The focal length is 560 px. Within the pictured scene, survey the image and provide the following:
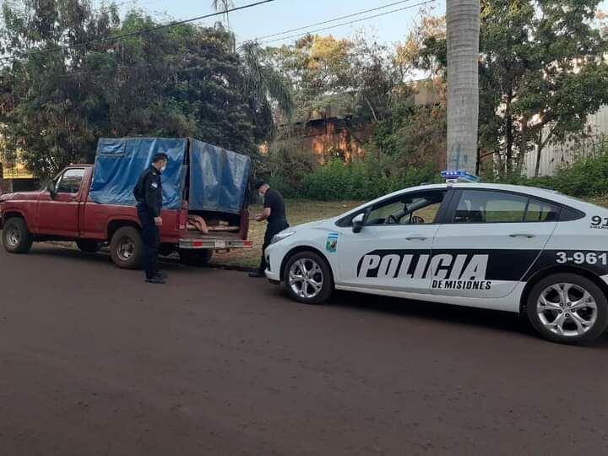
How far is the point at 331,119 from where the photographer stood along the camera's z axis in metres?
32.4

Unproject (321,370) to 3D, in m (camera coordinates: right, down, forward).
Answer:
(0.14, 1.17, 4.64)

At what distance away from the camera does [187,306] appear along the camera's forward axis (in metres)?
6.88

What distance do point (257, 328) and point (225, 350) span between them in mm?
876

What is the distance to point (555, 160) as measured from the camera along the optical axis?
76.4 ft

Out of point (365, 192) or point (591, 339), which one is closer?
point (591, 339)

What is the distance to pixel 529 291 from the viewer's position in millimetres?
5754

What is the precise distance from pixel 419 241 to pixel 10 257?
8086 mm

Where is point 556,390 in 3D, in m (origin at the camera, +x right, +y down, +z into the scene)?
(1.93, 1.25, 4.30)

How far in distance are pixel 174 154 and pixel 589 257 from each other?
21.0 ft

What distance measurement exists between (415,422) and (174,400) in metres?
1.66

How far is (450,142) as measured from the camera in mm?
9906

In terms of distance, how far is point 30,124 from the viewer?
55.9 ft

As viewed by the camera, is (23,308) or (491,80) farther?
(491,80)

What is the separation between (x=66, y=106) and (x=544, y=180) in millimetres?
15845

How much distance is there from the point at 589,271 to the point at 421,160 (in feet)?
65.0

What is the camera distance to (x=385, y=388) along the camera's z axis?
4.27m

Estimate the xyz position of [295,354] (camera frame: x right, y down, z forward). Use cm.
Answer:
(-7, 114, 506)

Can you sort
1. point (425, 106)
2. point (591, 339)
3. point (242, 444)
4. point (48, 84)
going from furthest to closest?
point (425, 106)
point (48, 84)
point (591, 339)
point (242, 444)

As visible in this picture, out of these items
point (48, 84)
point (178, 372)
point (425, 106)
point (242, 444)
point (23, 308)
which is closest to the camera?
point (242, 444)

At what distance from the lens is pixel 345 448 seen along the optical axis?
331 cm

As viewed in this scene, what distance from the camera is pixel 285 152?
28.7 metres
